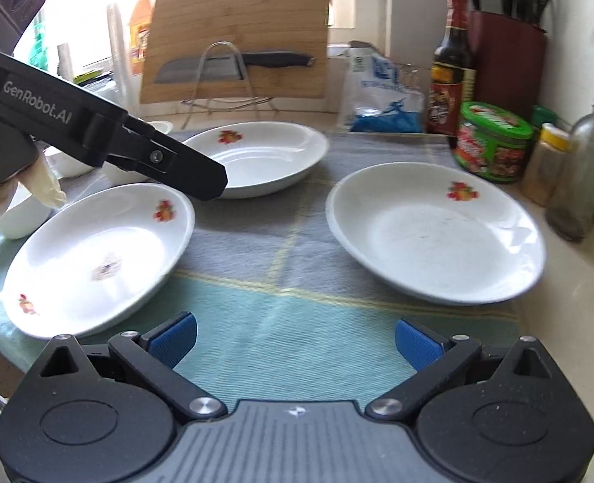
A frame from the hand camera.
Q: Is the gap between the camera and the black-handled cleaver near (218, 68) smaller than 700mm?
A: Yes.
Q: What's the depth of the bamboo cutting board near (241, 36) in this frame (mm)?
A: 439mm.
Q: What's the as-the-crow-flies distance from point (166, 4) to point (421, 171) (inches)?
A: 23in.
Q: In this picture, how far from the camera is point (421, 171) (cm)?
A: 29cm.
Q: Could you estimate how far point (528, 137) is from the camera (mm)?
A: 292mm.
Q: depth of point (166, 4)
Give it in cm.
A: 44cm.
